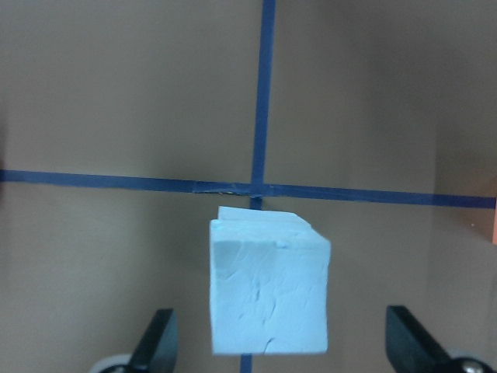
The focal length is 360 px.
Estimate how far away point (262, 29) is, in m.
0.282
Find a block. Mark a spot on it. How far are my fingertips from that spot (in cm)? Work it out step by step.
Where the fingertips would meet: pixel (278, 317), depth ≈ 16.0 cm
Block: pixel (269, 259), depth ≈ 17.3 cm
Forward = object depth - fingertip depth = 17.3 - 16.0 = 1.3 cm
Right of the fingertips ≈ -0.3 cm
Down from the fingertips ≈ -2.3 cm
Total distance = √(forward² + right² + down²) = √(1.3² + (-0.3)² + (-2.3)²) = 2.7 cm
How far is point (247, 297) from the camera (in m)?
0.172
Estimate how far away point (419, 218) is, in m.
0.304
